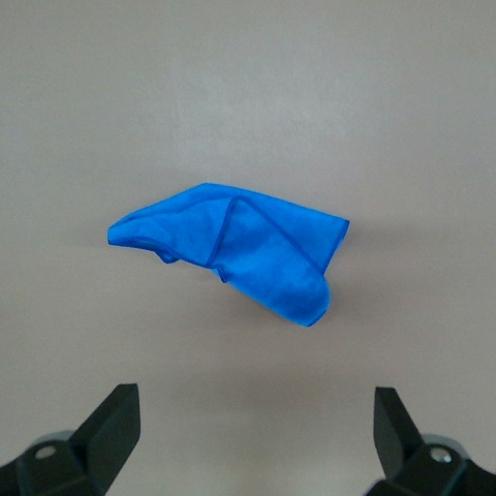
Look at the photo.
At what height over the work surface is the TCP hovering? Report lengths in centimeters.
35.3 cm
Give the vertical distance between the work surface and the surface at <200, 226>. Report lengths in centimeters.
2.2 cm
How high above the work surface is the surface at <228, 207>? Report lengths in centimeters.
1.6 cm
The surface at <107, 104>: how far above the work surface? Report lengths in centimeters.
0.0 cm
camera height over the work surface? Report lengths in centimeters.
50.2 cm
